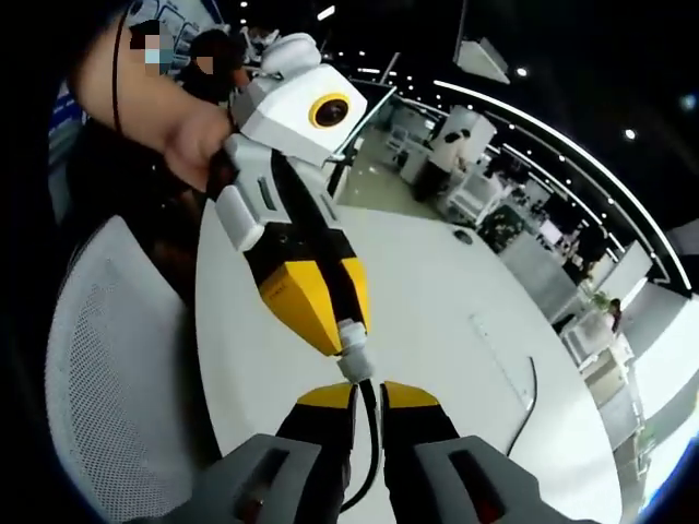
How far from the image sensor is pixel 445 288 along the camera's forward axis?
58.8 centimetres

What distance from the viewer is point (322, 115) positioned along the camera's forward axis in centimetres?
10.6

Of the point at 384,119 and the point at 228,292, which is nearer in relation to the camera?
the point at 228,292

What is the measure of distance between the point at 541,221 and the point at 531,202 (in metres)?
0.52

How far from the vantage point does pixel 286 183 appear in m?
0.14

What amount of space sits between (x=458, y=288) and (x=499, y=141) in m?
5.60

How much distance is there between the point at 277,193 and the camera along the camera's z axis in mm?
131

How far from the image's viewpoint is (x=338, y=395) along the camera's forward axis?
88mm

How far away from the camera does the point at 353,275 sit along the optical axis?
0.13m

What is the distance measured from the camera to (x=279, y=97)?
83 millimetres

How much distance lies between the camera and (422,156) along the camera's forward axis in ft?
11.64

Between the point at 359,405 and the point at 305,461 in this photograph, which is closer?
the point at 305,461

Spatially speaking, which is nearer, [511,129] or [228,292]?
[228,292]

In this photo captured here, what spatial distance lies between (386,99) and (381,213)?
38.3 cm

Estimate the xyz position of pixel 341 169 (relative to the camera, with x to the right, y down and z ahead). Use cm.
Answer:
(-6.4, -34.7, 73.9)

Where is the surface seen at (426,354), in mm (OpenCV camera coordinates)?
(124, 156, 400)

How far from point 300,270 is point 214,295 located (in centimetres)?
28.7

